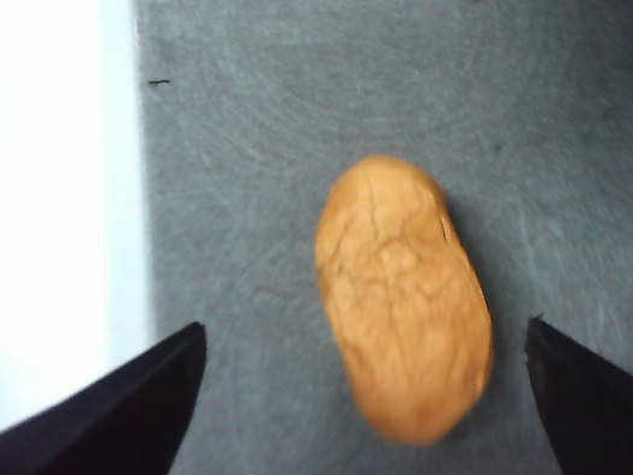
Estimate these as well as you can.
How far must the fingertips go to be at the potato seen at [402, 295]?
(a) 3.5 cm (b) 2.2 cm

a

